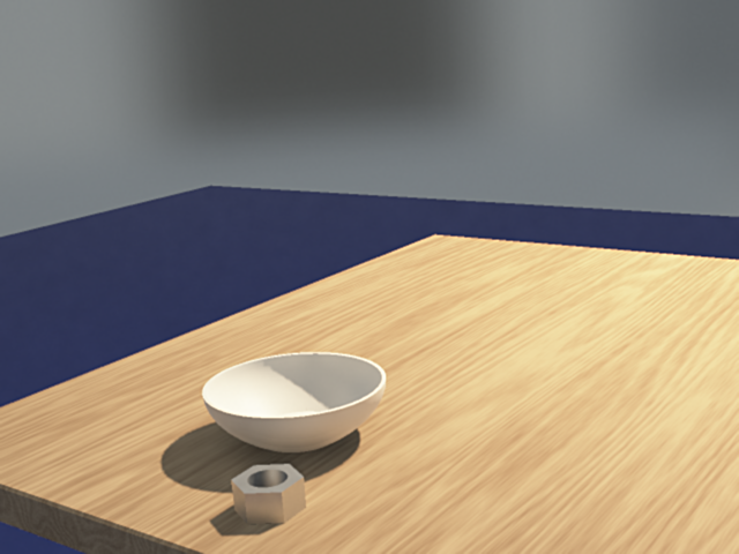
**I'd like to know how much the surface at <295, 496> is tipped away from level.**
90°

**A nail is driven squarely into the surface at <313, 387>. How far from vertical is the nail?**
45°

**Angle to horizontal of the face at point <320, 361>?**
77°

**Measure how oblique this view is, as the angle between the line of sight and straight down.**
76°

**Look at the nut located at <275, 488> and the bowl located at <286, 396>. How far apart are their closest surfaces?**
0.03 m

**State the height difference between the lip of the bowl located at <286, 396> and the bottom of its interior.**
0.04 m

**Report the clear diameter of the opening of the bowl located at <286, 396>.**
0.12 m

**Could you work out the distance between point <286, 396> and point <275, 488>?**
0.17 m

